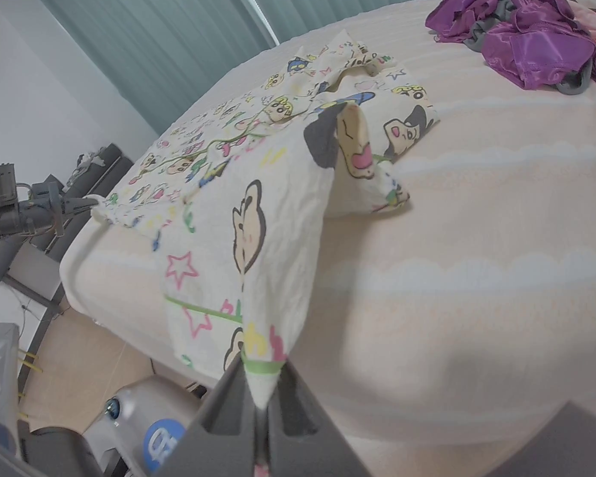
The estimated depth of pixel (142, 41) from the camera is 115.7 cm.
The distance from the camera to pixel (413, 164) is 13.1 cm.
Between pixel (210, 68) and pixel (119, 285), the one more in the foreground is pixel (119, 285).
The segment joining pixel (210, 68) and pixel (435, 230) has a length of 209.3 cm.
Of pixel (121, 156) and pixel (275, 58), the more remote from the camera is pixel (121, 156).
